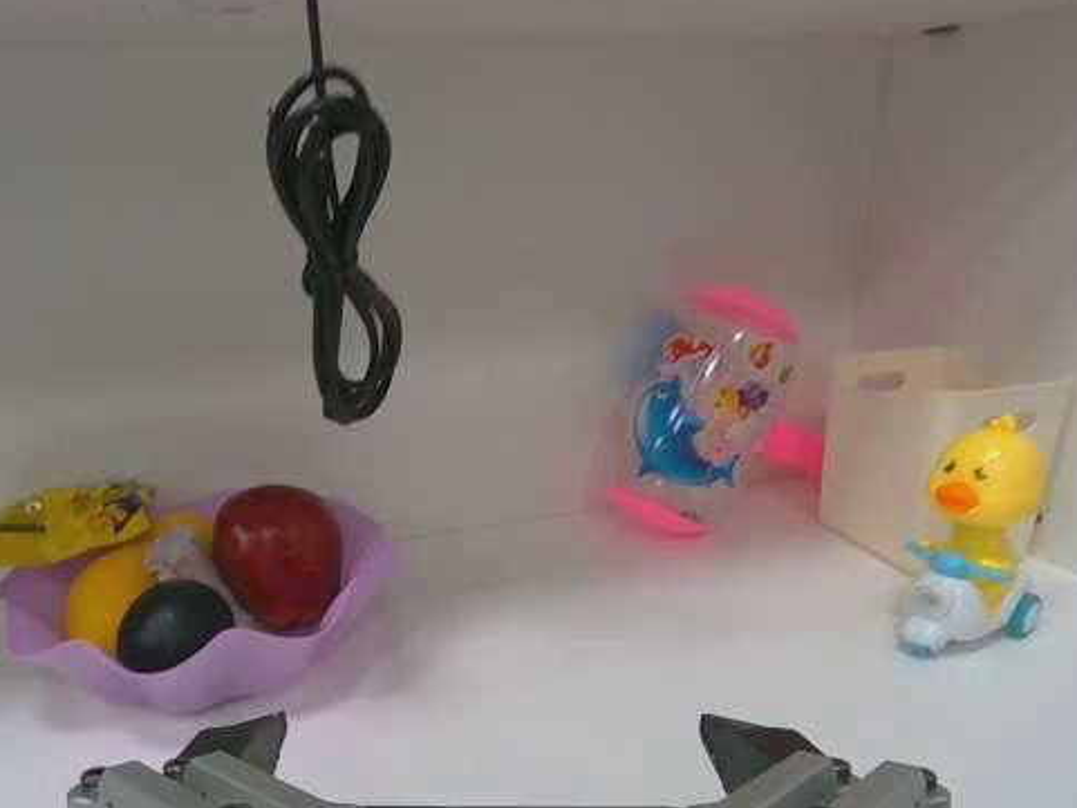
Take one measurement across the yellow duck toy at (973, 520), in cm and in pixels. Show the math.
Real size: about 11.2 cm
Edge pixels: (969, 641), (977, 430)
Size in the image = sqrt((977 - 969)^2 + (641 - 430)^2) = 211 px
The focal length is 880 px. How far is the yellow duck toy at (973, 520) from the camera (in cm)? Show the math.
Depth = focal length * real size / size in the image = 880 * 11.2 / 211 = 46.7 cm
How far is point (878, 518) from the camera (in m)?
0.59
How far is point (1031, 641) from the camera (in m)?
0.49
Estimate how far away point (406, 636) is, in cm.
51.6
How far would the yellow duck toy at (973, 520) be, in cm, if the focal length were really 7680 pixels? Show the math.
Depth = focal length * real size / size in the image = 7680 * 11.2 / 211 = 407.7 cm
